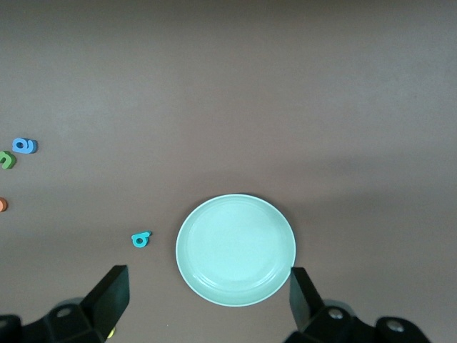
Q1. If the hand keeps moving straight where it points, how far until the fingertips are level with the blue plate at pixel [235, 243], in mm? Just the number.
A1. 303

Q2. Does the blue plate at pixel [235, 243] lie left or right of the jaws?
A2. right

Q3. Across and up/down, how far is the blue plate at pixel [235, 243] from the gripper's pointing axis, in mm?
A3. right by 24, down by 98

